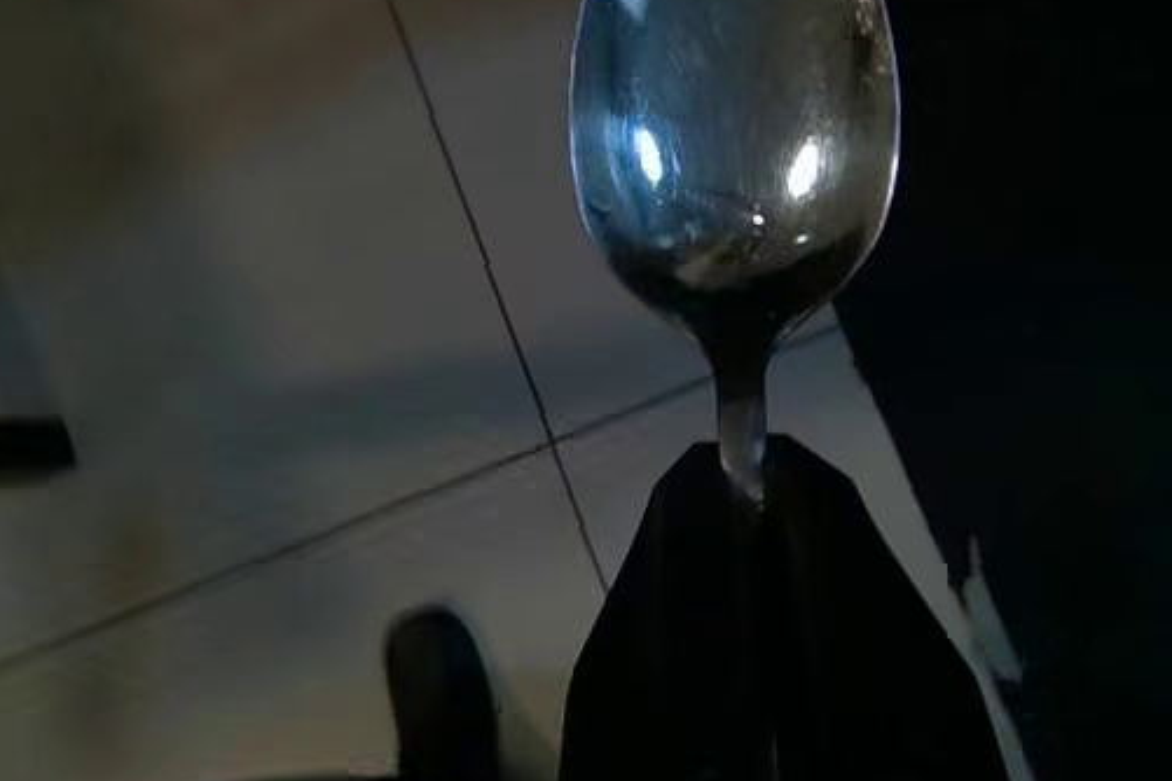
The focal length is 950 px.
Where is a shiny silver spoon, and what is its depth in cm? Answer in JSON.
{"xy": [733, 73], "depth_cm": 11.2}
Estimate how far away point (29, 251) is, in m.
0.834
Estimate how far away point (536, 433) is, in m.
0.675
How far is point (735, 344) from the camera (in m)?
0.114
